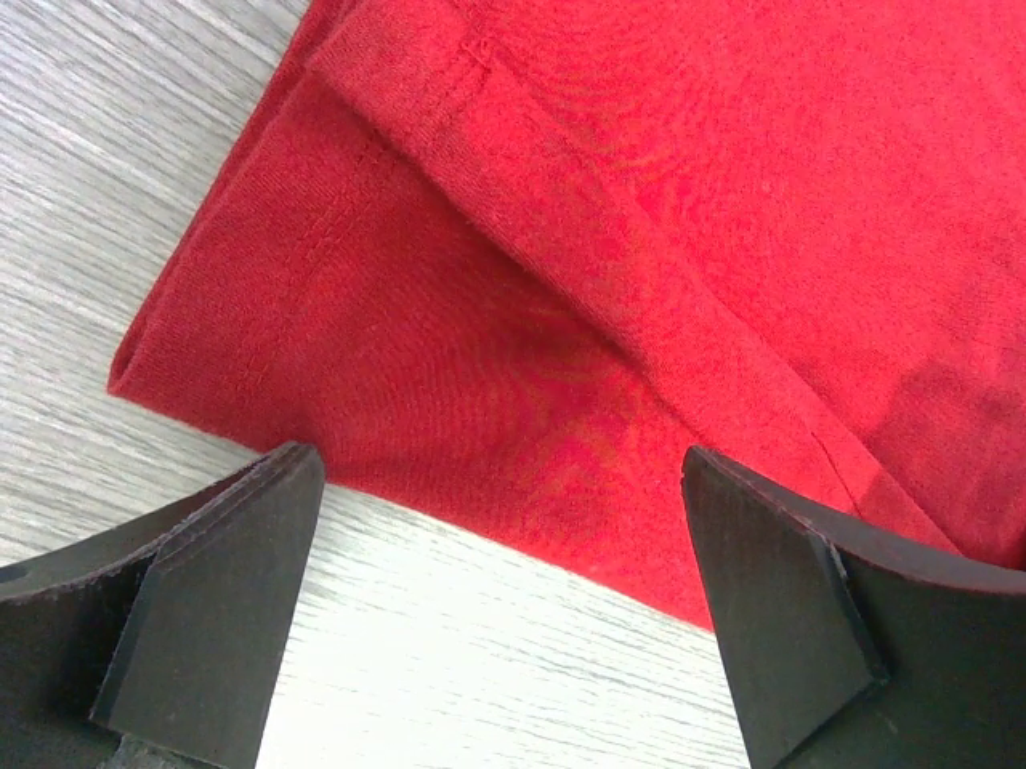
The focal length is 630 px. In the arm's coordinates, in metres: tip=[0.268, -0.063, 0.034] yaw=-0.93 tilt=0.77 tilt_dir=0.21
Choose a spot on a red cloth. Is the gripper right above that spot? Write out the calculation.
Red cloth: pixel (510, 252)
Going straight down, the gripper lands at: (474, 444)
Error right in the image ≈ 0.000 m
Error up in the image ≈ 0.049 m
Image right, in the arm's axes = (cos(yaw), sin(yaw)) = (cos(-0.93), sin(-0.93)) = (0.598, -0.802)
Image up, in the arm's axes = (-sin(yaw), cos(yaw)) = (0.802, 0.598)
Move = error right × image right + error up × image up = 0.000 × (0.598, -0.802) + 0.049 × (0.802, 0.598) = (0.039, 0.029) m
New position = tip + move = (0.268, -0.063) + (0.039, 0.029) = (0.307, -0.034) m
Distance to move = √(0.039² + 0.029²) = 0.049 m
Lined up (within 0.02 m)? 0.049 ≥ 0.02, so no
